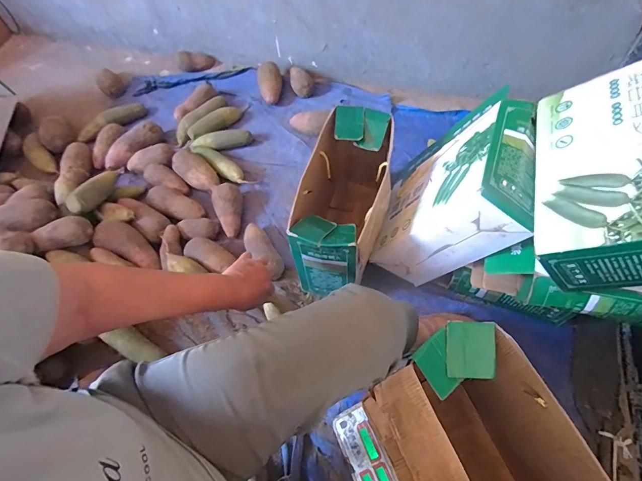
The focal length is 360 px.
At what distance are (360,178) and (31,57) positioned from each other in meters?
1.191

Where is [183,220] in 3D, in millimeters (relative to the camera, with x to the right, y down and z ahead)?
(-341, -47, 955)

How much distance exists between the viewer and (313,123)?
43.52 inches

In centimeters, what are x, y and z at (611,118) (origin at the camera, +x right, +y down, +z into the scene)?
(44.5, -18.5, 52.3)

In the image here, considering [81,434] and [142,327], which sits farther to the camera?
[142,327]

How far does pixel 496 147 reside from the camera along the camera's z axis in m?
0.598

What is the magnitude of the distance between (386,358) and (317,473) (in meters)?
0.422

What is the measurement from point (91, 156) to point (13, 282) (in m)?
0.966

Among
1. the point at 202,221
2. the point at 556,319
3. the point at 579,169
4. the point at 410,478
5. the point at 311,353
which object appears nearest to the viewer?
the point at 311,353

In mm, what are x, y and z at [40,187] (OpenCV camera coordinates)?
(-653, -122, 926)

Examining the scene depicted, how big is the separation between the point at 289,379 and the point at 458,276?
0.532m

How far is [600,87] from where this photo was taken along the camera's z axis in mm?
570

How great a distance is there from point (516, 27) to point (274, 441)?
1.145 meters

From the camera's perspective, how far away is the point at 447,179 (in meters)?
0.684

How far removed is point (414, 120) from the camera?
3.776 ft

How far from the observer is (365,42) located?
114.9cm

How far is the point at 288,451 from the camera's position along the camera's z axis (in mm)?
687

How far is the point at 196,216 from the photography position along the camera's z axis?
0.966 metres

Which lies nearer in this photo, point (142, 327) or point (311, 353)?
point (311, 353)

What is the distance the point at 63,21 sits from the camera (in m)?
1.307

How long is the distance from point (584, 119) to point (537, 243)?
22.9 centimetres

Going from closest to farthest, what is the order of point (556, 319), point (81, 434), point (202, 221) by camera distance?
point (81, 434) → point (556, 319) → point (202, 221)

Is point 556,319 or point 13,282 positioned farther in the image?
point 556,319
